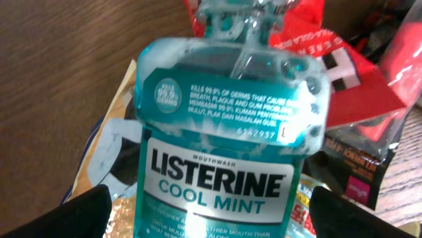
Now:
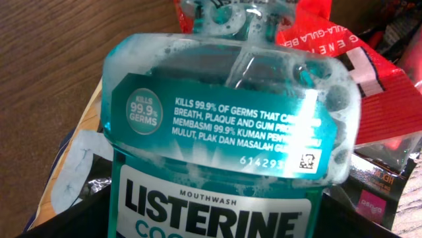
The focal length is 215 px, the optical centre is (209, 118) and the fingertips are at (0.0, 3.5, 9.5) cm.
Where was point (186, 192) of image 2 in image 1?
[198, 156]
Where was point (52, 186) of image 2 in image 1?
[87, 163]
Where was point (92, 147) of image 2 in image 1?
[121, 132]
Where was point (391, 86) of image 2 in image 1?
[367, 80]
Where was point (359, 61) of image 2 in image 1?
[341, 59]
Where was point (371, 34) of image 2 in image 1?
[358, 40]
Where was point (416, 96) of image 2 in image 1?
[386, 88]
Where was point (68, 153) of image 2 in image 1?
[100, 136]
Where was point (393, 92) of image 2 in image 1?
[368, 85]
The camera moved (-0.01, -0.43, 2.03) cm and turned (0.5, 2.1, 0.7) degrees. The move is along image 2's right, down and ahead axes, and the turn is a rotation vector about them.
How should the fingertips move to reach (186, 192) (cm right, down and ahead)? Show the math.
Match in image 1: (198, 156)
Lens distortion: small
Corrected for the turn = (198, 156) rotated by (-0.5, -2.1, -0.7) degrees = (191, 158)
Parallax in y = 158 - 192 = -34 px
Pixels from centre = 158 - 118 = 40 px
Depth = (focal length × move down - pixels from centre × move ahead) / parallax = (215 × (-0.43) - 40 × 2.03) / (-34) = (-92.45 - 81.2) / (-34) = -173.65 / (-34) = 5.1 cm
Right of the camera = (x - centre x) × depth / focal length = (186 - 209) × 5.1 / 215 = -0.5 cm
Down from the camera = (y - centre y) × depth / focal length = (192 - 118) × 5.1 / 215 = 1.8 cm
Offset = (right, down, depth) - fingertips = (-0.5, 1.8, 5.1) - (0.0, 3.5, 9.5) = (-0.5, -1.7, -4.4) cm
Would the fingertips close on that exact spot? no
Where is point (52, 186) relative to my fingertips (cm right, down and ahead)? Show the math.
Match in image 1: (87, 163)
Lens distortion: small
Corrected for the turn = (87, 163) rotated by (-0.5, -2.1, -0.7) degrees = (77, 168)
Parallax in x = 77 - 52 = 25 px
Pixels from centre = 77 - 209 = -132 px
Depth = (focal length × move right - pixels from centre × move ahead) / parallax = (215 × (-0.01) - (-132) × 2.03) / 25 = (-2.15 - (-267.96)) / 25 = 265.81 / 25 = 10.6 cm
Right of the camera = (x - centre x) × depth / focal length = (52 - 209) × 10.6 / 215 = -7.7 cm
Down from the camera = (y - centre y) × depth / focal length = (186 - 118) × 10.6 / 215 = 3.4 cm
Offset = (right, down, depth) - fingertips = (-7.7, 3.4, 10.6) - (0.0, 3.5, 9.5) = (-7.7, -0.1, 1.1) cm
Would the fingertips close on that exact spot? no
